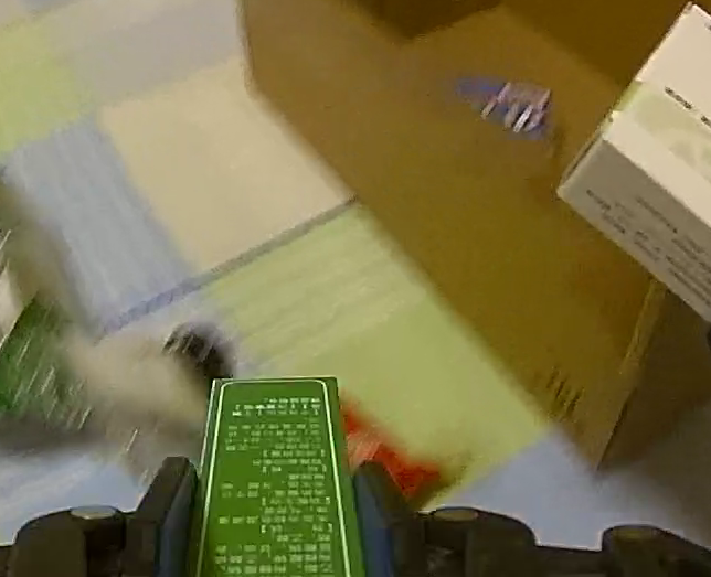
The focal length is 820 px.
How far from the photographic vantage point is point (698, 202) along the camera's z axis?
0.17 metres

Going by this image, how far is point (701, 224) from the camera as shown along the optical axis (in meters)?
0.17

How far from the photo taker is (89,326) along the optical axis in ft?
1.31

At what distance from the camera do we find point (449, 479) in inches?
13.49

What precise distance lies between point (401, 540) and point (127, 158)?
1.382 feet

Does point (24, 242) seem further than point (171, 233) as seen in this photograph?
No

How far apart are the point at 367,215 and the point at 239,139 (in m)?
0.10

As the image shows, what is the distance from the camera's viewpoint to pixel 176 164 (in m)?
0.48

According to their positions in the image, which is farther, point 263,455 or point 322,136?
point 322,136

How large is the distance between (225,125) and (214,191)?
64 mm

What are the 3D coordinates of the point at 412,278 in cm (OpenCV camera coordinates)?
(2.9, -0.5, 42.1)

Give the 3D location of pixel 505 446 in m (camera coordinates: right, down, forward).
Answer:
(0.066, 0.069, 0.353)

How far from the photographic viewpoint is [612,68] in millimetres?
523

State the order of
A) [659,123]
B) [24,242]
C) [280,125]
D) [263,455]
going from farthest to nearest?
[280,125] > [24,242] > [659,123] > [263,455]

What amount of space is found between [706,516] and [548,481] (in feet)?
0.24

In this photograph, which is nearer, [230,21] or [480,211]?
[480,211]

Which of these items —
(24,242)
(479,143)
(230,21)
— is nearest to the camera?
(479,143)

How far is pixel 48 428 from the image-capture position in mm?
362

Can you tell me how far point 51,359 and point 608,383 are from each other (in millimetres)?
226

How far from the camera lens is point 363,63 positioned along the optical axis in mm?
366

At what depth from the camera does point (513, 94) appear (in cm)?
47.0

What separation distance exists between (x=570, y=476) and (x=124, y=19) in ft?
1.57

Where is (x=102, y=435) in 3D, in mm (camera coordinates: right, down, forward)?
(-115, 67, 361)
